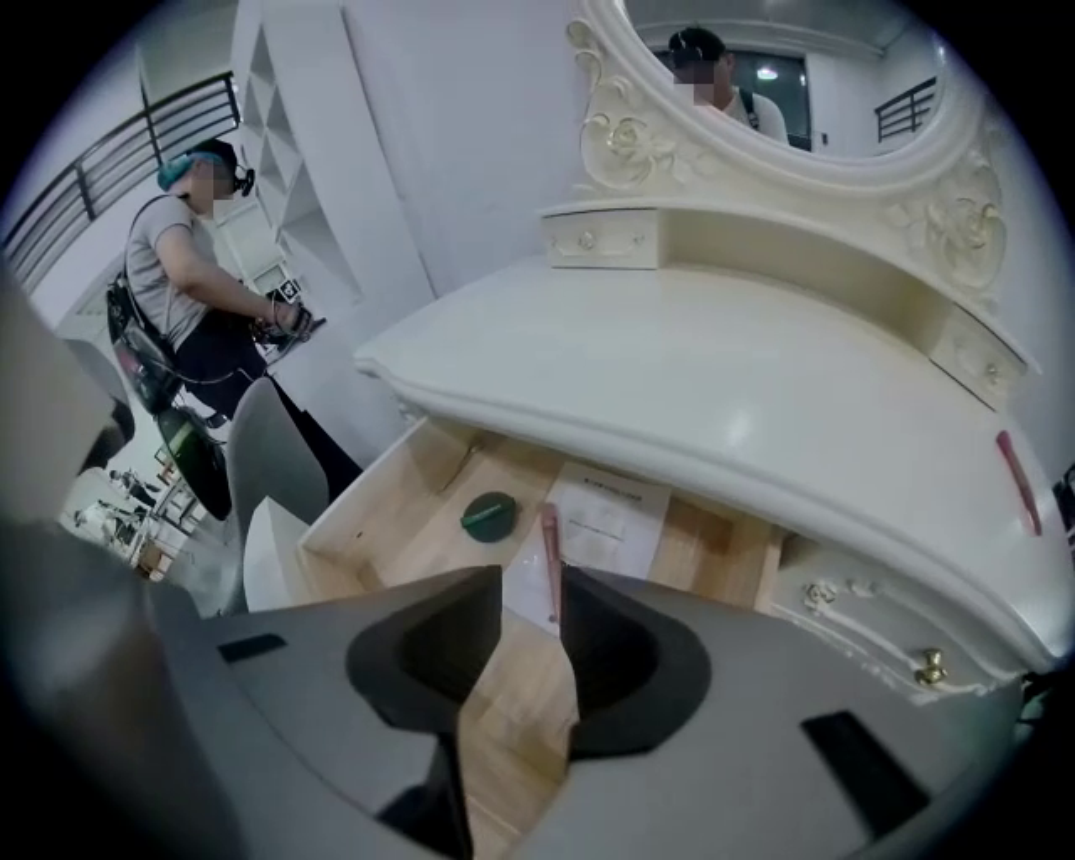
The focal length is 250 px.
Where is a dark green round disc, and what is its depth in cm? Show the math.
Pixel: (489, 516)
Edge pixels: (478, 539), (501, 494)
Size in the image = sqrt((501 - 478)**2 + (539 - 494)**2) = 51 px
True size ~ 4.9 cm
Depth = focal length * true size / size in the image = 250 * 4.9 / 51 = 24.0 cm
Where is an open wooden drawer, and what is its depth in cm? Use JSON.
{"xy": [393, 506], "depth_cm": 24.9}
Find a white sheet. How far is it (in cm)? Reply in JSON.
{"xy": [605, 513], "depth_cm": 22.5}
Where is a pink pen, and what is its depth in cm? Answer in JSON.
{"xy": [553, 565], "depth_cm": 20.3}
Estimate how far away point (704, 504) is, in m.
0.196
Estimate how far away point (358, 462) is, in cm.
85.0
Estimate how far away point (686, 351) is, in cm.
14.5
